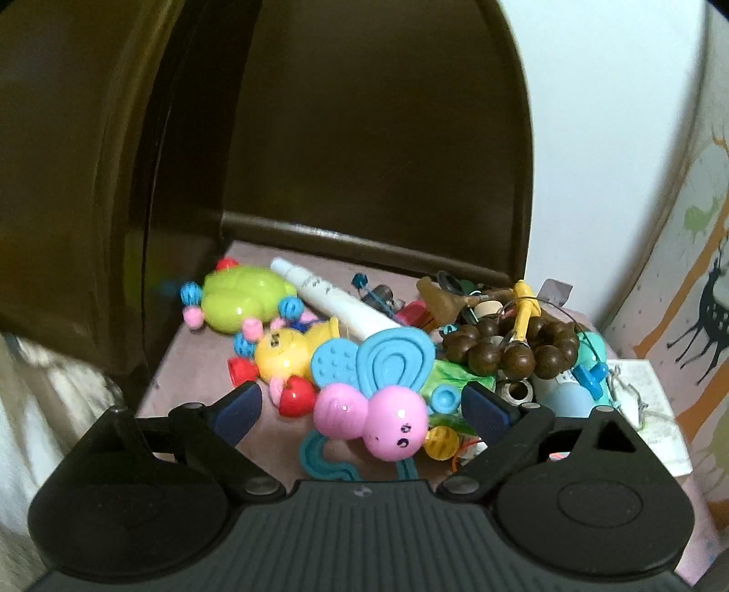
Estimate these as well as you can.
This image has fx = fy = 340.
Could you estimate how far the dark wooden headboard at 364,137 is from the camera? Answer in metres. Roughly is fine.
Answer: 0.27 m
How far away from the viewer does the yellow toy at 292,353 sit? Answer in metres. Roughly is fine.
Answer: 0.19 m
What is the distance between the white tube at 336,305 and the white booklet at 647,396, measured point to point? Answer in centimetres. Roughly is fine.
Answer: 28 cm
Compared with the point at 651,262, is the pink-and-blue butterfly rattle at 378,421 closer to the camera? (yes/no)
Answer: yes
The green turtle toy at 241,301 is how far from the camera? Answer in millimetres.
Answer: 206 mm
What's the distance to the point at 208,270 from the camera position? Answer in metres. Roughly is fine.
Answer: 0.28 m
